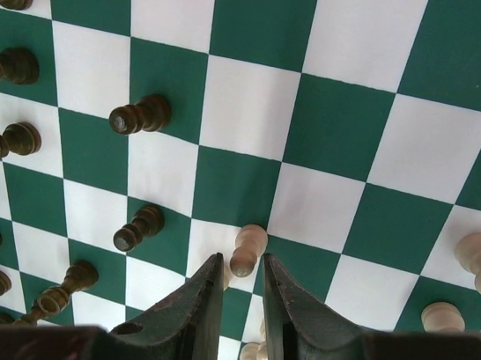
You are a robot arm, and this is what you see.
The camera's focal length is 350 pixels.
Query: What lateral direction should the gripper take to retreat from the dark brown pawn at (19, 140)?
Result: Right.
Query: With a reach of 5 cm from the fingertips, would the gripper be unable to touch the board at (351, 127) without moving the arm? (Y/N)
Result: Y.
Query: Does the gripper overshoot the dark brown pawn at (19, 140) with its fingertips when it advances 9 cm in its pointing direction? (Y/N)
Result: Y.
